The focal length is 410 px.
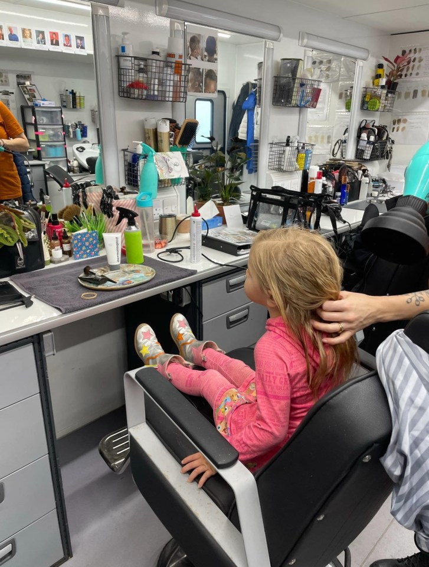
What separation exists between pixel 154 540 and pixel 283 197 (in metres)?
1.70

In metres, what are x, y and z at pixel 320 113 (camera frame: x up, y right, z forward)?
(1.34, 0.83, 3.23)

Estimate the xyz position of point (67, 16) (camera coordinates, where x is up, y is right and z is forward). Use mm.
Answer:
(1139, -628, 1757)

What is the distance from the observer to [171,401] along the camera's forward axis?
967 millimetres

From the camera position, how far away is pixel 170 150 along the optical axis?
2195 mm

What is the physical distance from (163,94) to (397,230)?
1.54m

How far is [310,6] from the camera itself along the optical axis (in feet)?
9.04

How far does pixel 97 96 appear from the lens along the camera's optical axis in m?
1.91

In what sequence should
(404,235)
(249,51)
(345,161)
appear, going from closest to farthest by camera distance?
(404,235) < (249,51) < (345,161)

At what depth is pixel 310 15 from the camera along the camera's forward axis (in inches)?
110

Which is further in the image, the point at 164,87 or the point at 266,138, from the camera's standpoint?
the point at 266,138

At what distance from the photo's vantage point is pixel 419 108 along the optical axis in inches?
146

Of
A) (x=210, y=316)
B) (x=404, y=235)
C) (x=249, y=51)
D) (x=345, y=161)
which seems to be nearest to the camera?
(x=404, y=235)

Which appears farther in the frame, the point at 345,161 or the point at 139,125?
the point at 345,161

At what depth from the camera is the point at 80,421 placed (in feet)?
7.16

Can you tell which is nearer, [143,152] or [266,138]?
[143,152]

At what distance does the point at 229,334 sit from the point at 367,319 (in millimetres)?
1008

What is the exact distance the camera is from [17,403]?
48.3 inches

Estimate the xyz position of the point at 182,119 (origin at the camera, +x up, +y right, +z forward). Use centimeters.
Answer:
(89, -18, 223)

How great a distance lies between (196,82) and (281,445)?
6.50ft

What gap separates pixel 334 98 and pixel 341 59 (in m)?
0.28

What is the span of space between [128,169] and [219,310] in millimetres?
869

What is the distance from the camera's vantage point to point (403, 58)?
3.62 m
